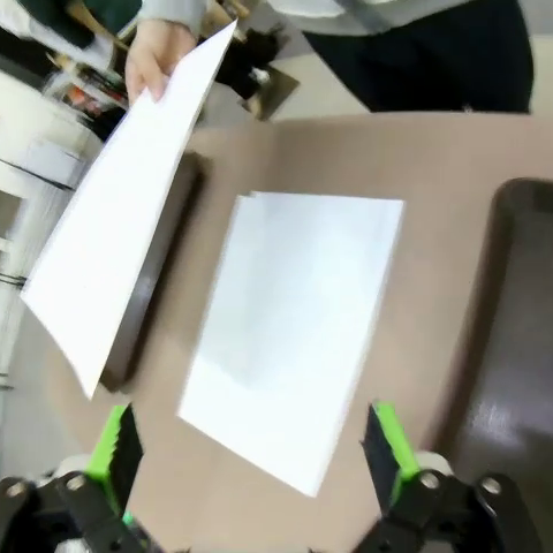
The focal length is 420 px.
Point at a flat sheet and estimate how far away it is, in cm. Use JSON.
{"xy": [294, 330], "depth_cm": 42.6}
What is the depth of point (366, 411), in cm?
34.8
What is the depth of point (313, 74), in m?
1.784
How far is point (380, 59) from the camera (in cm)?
53.2
